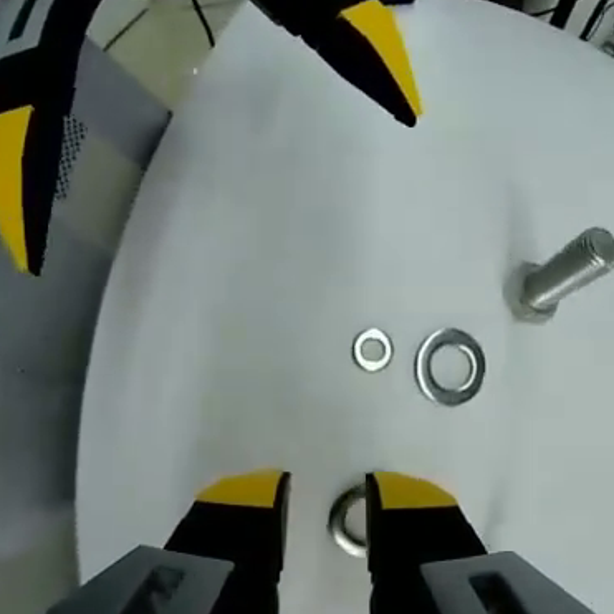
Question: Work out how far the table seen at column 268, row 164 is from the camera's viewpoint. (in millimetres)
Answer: 190 millimetres

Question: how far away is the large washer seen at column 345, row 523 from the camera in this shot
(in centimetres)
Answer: 14.0 centimetres

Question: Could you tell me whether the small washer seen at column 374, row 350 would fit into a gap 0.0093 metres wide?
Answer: no

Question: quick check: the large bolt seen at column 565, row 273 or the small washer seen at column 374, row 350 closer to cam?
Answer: the large bolt

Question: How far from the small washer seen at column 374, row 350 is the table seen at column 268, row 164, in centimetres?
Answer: 12.1 centimetres

